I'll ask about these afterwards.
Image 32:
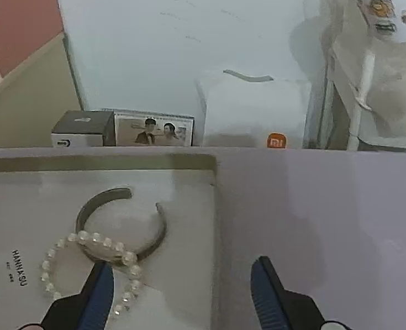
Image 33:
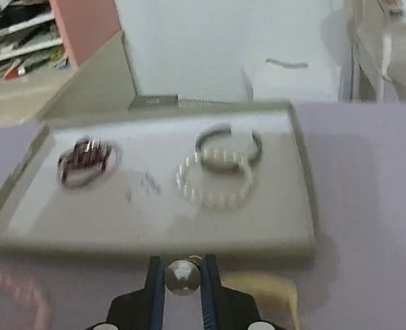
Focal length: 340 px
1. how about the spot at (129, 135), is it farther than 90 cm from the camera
No.
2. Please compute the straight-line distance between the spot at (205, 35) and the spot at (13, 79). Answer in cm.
47.6 cm.
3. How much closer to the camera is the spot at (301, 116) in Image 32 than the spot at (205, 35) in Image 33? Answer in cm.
13.2 cm.
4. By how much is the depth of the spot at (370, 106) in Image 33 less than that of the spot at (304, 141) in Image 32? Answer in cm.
34.4 cm.
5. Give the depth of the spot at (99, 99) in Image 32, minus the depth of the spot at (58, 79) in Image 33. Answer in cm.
20.2 cm.
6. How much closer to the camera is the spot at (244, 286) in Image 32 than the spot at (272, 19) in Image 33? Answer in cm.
56.0 cm.
